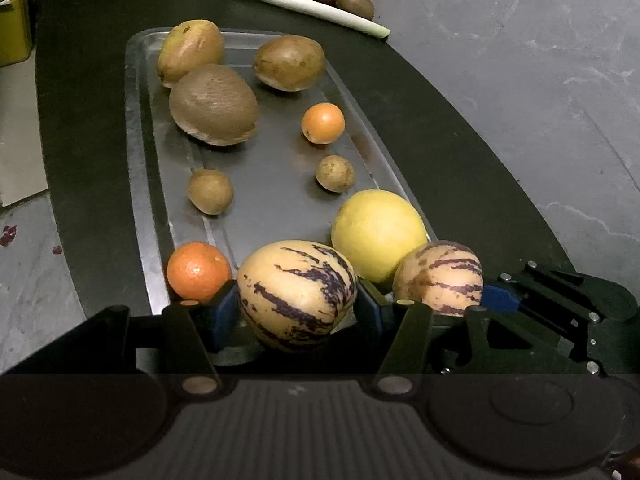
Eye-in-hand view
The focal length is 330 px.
Input: Is the striped melon seen at (297, 288)'s width under 30 millimeters?
Options: No | Yes
Output: No
Input: Which of these is closer to the viewer: the striped fruit seen at (442, 276) or the metal tray seen at (280, 203)?
Options: the metal tray | the striped fruit
Output: the striped fruit
Input: What's the distance from my viewpoint to the striped melon seen at (297, 288)?
Options: 332 millimeters | 204 millimeters | 126 millimeters
Output: 126 millimeters
